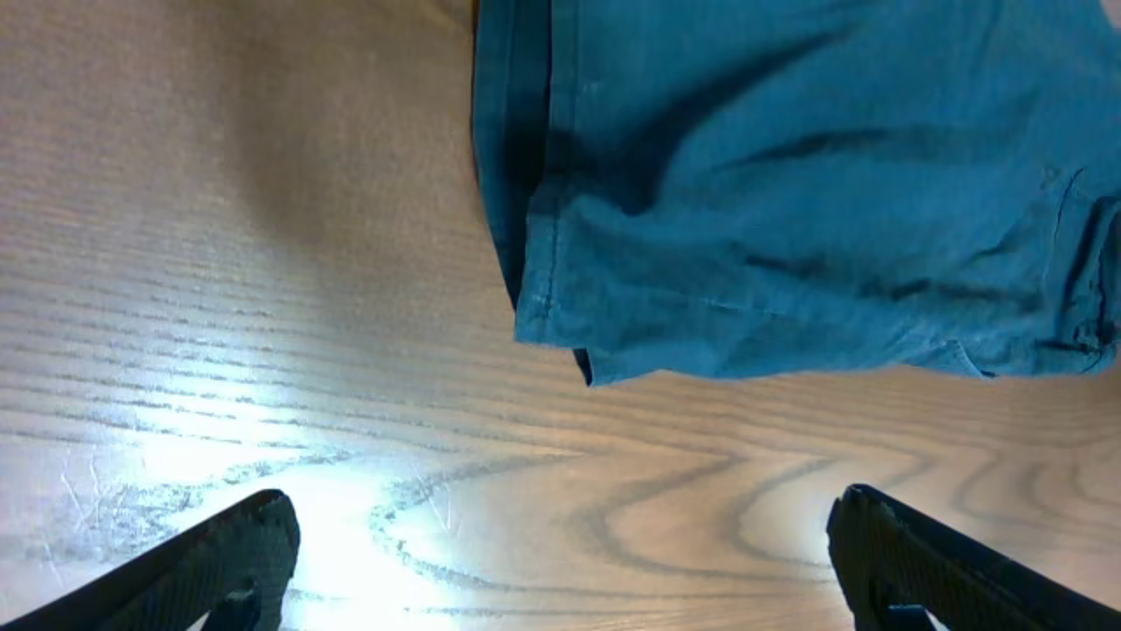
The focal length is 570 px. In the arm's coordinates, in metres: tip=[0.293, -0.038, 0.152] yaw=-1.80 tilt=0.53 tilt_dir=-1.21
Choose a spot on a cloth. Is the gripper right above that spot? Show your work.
Cloth: pixel (878, 177)
Spot straight below the gripper: (394, 335)
Gap right in the picture ≈ 0.272 m
Gap up in the picture ≈ 0.075 m
Picture right, in the arm's axes = (cos(yaw), sin(yaw)) = (cos(-1.80), sin(-1.80)) = (-0.227, -0.974)
Picture up, in the arm's axes = (-sin(yaw), cos(yaw)) = (0.974, -0.227)
Move = gap right · picture right + gap up · picture up = 0.272 · (-0.227, -0.974) + 0.075 · (0.974, -0.227) = (0.011, -0.282) m
New position = tip + move = (0.293, -0.038) + (0.011, -0.282) = (0.304, -0.320) m
Distance to move = √(0.011² + (-0.282)²) = 0.282 m
Lined up (within 0.02 m)? 0.282 ≥ 0.02, so no
